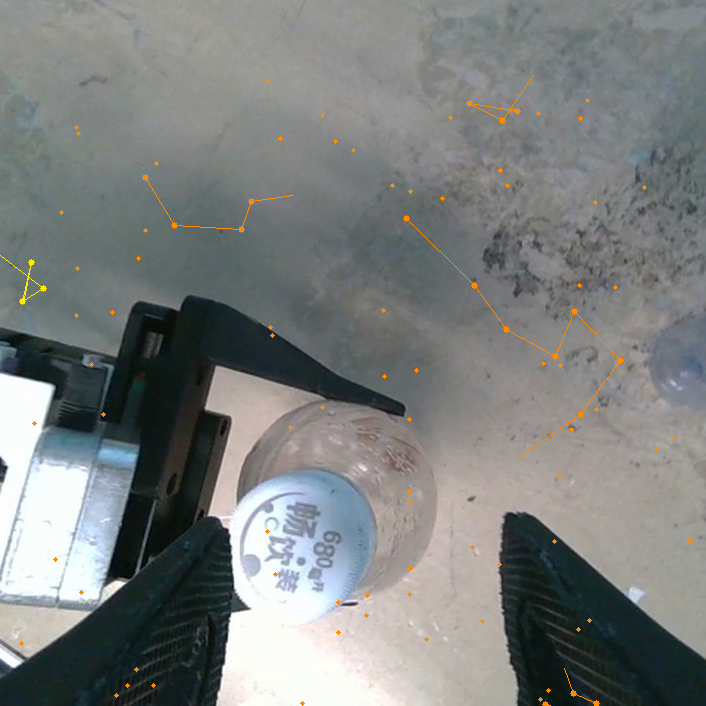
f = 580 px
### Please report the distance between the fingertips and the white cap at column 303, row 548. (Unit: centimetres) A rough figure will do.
3 centimeters

